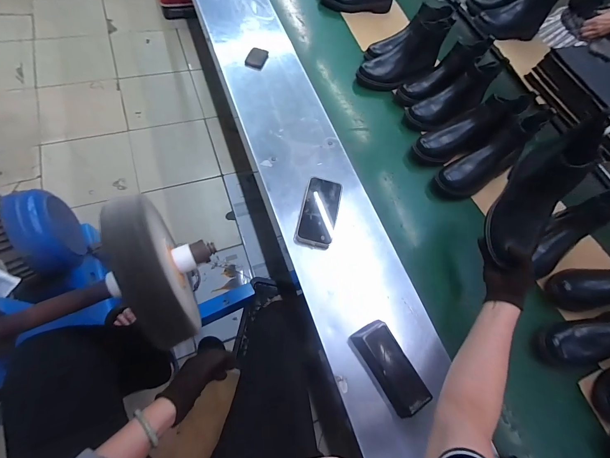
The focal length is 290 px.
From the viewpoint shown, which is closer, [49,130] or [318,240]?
[318,240]

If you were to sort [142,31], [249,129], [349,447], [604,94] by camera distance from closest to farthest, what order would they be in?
[349,447]
[249,129]
[604,94]
[142,31]

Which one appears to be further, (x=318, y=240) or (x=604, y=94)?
(x=604, y=94)

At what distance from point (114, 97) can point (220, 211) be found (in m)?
0.940

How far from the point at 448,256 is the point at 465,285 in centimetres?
7.8

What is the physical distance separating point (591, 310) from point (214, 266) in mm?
1261

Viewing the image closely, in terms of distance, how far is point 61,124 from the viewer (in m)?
1.551

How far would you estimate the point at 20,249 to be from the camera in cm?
64.8

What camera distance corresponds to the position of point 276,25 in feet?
3.058

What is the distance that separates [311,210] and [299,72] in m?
0.455

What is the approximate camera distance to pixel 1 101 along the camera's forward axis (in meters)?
1.538

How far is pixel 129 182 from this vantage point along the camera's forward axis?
1458mm

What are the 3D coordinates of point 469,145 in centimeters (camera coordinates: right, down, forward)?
(42.7, -21.6, 75.1)

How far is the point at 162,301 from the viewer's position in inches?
16.10

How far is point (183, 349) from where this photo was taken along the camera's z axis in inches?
45.47

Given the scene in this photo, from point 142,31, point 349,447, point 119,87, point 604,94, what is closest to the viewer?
point 349,447

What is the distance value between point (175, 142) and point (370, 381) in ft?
4.981

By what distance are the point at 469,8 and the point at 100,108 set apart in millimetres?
1817

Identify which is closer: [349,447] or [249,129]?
[349,447]

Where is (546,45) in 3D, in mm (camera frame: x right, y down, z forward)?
(897, -679, 1072)

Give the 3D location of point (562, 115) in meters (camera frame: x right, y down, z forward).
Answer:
(0.790, -0.346, 0.883)

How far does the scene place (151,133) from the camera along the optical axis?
1.571 metres

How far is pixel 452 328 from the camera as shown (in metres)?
0.657
